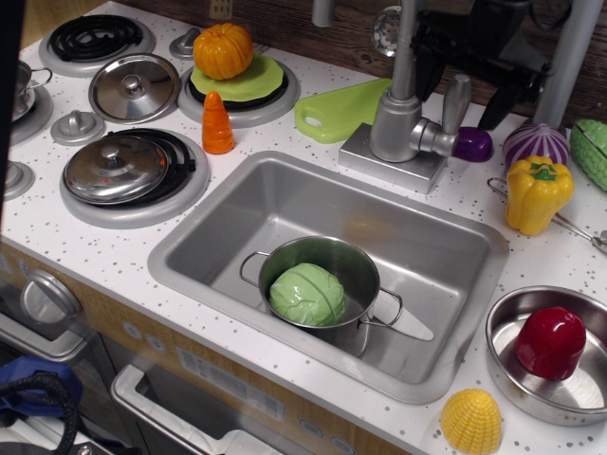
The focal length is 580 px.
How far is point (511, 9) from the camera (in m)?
0.359
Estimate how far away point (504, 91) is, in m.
0.409
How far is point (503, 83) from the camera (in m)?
0.411
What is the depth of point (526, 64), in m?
0.396
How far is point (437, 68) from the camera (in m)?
0.448
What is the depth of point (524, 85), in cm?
40.6
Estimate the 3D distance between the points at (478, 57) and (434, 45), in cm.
3.6
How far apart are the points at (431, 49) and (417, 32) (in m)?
0.022
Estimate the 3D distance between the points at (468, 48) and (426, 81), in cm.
4.8
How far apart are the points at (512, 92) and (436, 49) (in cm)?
6.4
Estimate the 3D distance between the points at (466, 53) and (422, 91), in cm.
4.5
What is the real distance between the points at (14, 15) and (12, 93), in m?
0.019
